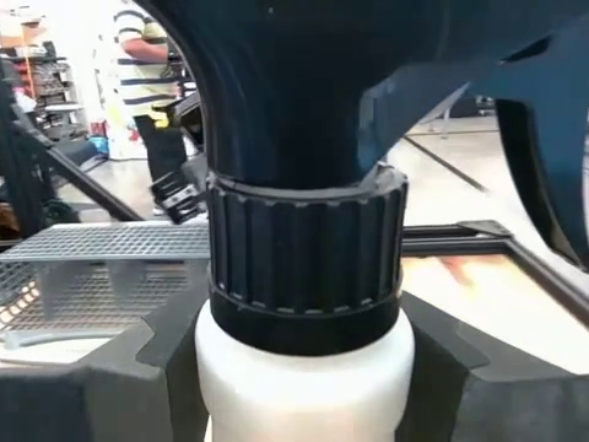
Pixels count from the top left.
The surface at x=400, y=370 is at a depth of 7 centimetres.
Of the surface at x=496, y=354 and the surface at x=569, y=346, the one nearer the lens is the surface at x=496, y=354.
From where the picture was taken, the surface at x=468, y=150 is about 411 centimetres away.
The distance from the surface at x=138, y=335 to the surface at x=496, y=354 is 6 centimetres.
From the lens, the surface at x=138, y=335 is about 7 centimetres away.
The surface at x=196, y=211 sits 45 centimetres from the camera.
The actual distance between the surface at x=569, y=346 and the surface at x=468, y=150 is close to 403 centimetres.
